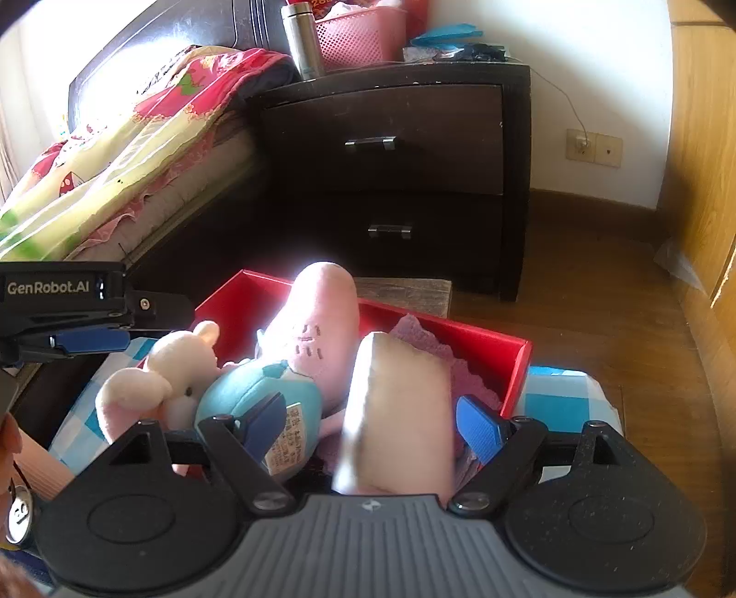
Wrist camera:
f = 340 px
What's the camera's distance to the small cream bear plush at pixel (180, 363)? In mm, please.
188 mm.
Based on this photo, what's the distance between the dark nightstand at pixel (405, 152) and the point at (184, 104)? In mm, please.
486 mm.
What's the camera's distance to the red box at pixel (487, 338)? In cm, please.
21.3 cm.
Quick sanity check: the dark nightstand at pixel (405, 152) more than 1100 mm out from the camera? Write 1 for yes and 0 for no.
0
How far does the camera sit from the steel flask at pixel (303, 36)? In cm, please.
50.3 cm.
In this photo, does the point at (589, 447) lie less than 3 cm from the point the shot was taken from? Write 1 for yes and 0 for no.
0
